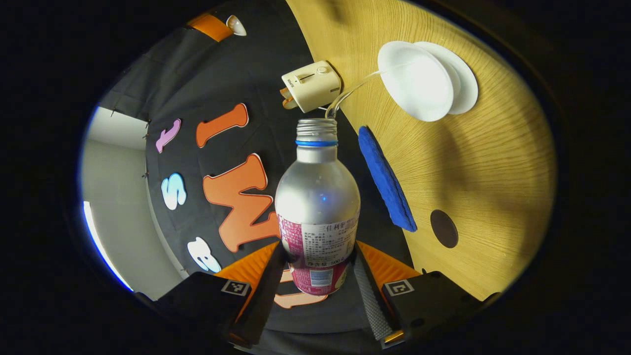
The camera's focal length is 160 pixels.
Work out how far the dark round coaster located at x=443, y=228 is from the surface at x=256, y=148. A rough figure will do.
66 cm.

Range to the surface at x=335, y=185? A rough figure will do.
9 cm.

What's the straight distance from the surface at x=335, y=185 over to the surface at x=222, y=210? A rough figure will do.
64 cm.

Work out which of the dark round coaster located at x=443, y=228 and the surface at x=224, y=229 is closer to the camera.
The dark round coaster located at x=443, y=228.

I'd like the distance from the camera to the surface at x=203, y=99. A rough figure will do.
49 cm.

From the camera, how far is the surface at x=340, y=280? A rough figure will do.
12 cm.

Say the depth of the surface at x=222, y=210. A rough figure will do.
57 cm.

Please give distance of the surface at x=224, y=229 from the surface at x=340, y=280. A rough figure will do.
61 cm.

